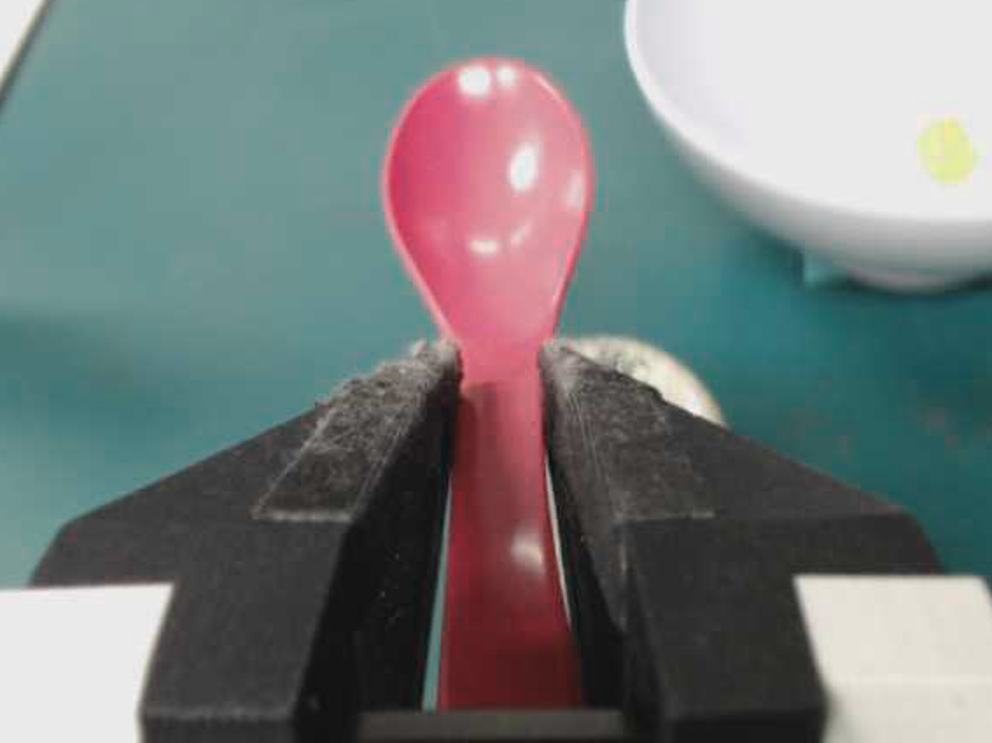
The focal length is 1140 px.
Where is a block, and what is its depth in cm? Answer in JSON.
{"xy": [949, 149], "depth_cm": 32.1}
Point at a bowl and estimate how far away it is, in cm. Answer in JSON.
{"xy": [842, 25], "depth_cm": 34.7}
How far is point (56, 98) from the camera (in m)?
0.433
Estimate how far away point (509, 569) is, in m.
0.146
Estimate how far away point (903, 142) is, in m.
0.331
